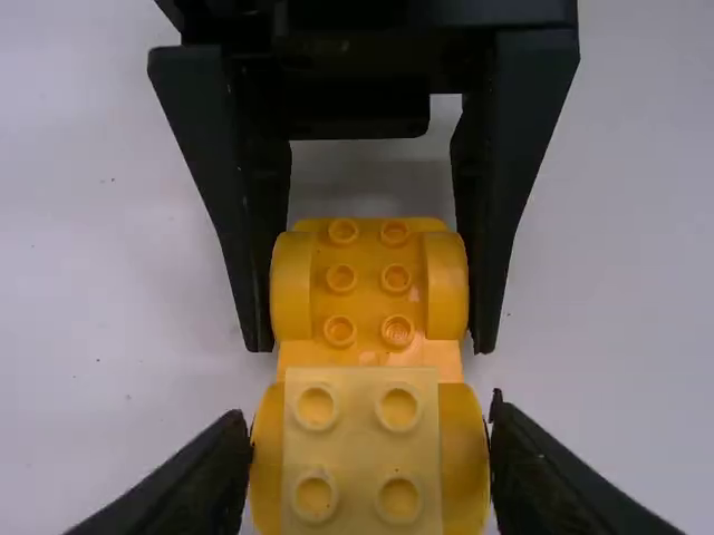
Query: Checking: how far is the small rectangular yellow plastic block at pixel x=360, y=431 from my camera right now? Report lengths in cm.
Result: About 10.0 cm
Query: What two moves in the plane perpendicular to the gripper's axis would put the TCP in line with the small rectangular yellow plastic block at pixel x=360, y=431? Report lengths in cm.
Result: 0.2 cm left and 0.4 cm down
